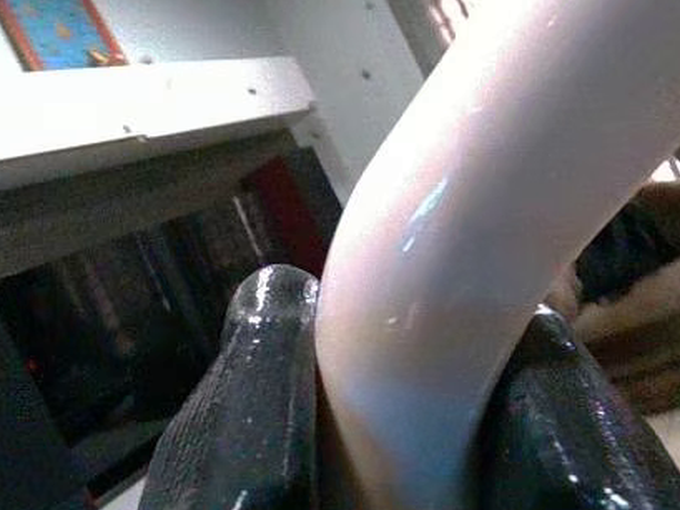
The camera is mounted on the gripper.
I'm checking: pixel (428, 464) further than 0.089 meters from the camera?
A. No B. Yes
A
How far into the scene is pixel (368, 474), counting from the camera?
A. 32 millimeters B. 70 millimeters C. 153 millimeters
B
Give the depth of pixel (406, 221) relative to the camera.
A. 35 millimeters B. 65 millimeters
B
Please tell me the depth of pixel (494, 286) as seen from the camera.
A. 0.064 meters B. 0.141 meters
A
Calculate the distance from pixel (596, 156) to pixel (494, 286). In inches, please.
0.6 inches
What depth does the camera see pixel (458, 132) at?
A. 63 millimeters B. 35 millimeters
A
